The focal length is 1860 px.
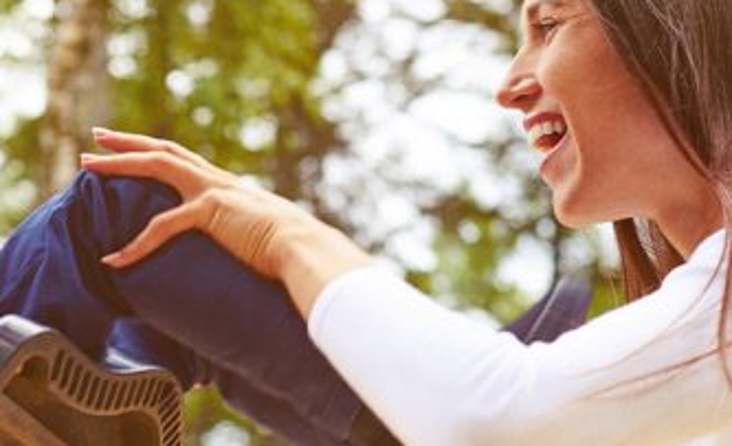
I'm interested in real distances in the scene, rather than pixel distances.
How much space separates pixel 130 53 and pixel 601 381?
8125mm

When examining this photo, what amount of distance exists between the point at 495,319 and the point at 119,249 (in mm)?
9204

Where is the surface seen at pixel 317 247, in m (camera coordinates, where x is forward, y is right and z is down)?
(1.33, -0.03, 0.02)

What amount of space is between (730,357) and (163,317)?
0.46 m

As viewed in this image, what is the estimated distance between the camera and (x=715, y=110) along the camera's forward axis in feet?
4.51

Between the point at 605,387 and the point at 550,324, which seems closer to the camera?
the point at 605,387

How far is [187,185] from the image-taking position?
1.43 m

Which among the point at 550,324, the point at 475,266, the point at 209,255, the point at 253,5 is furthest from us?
the point at 475,266

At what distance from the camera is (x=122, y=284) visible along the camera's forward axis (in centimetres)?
146

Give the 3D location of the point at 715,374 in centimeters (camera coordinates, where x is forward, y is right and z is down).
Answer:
(120, 22, 10)

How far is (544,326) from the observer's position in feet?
5.80

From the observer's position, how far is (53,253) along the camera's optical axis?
1515mm

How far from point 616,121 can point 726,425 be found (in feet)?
0.94

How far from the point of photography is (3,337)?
4.09 ft

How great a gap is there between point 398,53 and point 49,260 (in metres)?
9.30

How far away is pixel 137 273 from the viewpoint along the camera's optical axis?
1.45 m

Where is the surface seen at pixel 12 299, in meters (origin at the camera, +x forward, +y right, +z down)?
(1.55, -0.30, 0.06)

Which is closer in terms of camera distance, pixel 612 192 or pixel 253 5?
pixel 612 192

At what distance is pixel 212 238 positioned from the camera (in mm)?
1410

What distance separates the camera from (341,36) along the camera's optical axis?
430 inches

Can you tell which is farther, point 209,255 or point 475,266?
point 475,266

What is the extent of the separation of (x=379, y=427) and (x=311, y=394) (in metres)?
0.07

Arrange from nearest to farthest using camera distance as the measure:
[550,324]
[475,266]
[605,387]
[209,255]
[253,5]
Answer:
[605,387], [209,255], [550,324], [253,5], [475,266]
